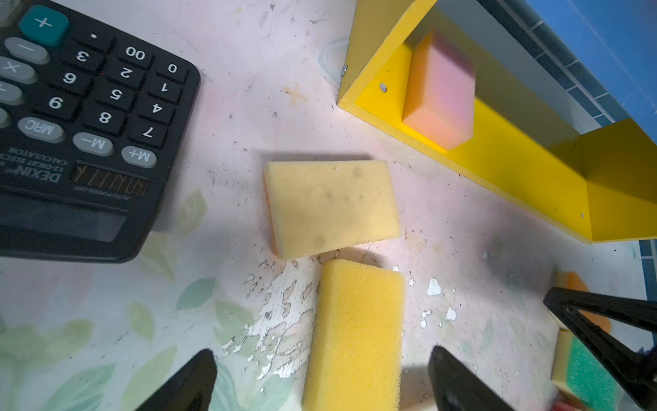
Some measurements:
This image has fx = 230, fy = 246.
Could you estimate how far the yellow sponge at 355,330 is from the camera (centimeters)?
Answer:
17.5 centimetres
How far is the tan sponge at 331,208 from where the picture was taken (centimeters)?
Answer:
18.7 centimetres
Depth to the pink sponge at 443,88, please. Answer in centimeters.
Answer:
23.5 centimetres
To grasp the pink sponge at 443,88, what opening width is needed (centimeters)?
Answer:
7.5 centimetres
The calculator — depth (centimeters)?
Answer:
13.0 centimetres
